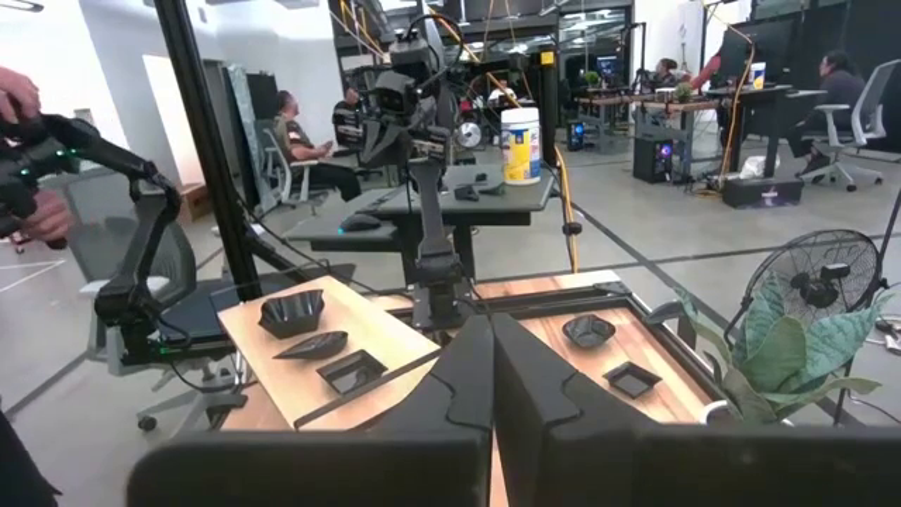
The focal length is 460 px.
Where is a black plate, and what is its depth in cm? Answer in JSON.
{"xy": [629, 378], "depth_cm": 69.2}
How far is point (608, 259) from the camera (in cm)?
330.5
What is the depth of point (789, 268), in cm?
197.1
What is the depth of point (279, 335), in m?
0.620
